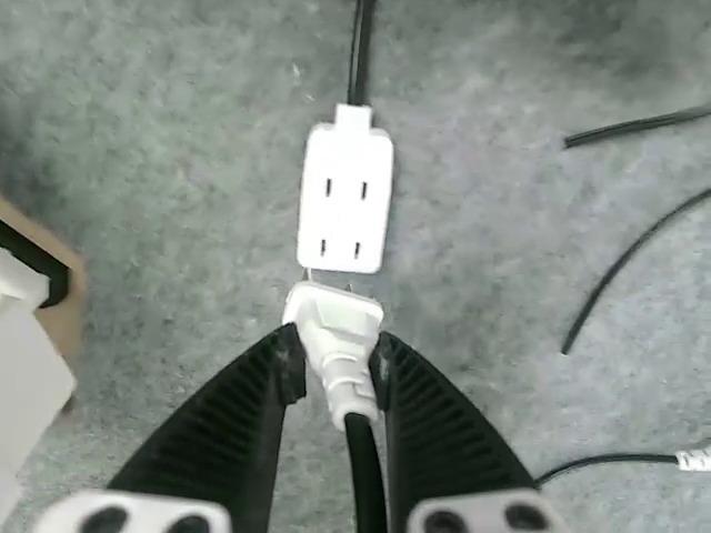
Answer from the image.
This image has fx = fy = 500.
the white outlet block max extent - 6 cm.
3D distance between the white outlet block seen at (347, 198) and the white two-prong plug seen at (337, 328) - 6 cm.
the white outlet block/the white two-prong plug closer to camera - The white two-prong plug.
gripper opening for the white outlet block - 3 cm.
